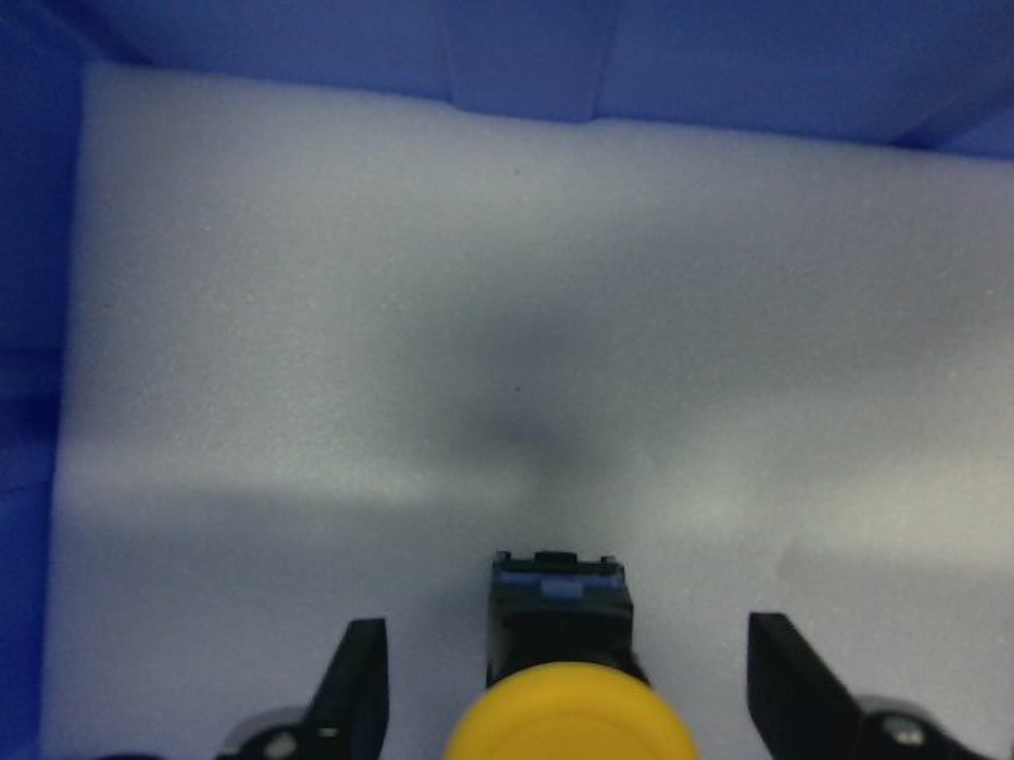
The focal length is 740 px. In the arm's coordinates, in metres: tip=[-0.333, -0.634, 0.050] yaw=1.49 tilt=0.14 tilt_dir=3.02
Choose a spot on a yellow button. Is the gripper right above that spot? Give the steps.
Yellow button: at (561, 711)
Where the gripper would land: (564, 645)
Error right in the picture ≈ -0.003 m
Error up in the picture ≈ 0.000 m
Picture right, in the arm's axes = (cos(yaw), sin(yaw)) = (cos(1.49), sin(1.49)) = (0.081, 0.997)
Picture up, in the arm's axes = (-sin(yaw), cos(yaw)) = (-0.997, 0.081)
Move = error right × picture right + error up × picture up = -0.003 × (0.081, 0.997) + 0.000 × (-0.997, 0.081) = (0.000, -0.003) m
New position = tip + move = (-0.333, -0.634) + (0.000, -0.003) = (-0.333, -0.637) m
Length of the move = √(0.000² + (-0.003)²) = 0.003 m
Lined up (within 0.02 m)? 0.003 < 0.02, so yes
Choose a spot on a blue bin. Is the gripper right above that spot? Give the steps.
Blue bin: at (884, 72)
Where the gripper would land: (564, 645)
Error right in the picture ≈ 0.065 m
Error up in the picture ≈ 0.117 m
Picture right, in the arm's axes = (cos(yaw), sin(yaw)) = (cos(1.49), sin(1.49)) = (0.081, 0.997)
Picture up, in the arm's axes = (-sin(yaw), cos(yaw)) = (-0.997, 0.081)
Move = error right × picture right + error up × picture up = 0.065 × (0.081, 0.997) + 0.117 × (-0.997, 0.081) = (-0.111, 0.074) m
New position = tip + move = (-0.333, -0.634) + (-0.111, 0.074) = (-0.444, -0.560) m
Length of the move = √((-0.111)² + 0.074²) = 0.133 m
Lined up (within 0.02 m)? 0.133 ≥ 0.02, so no
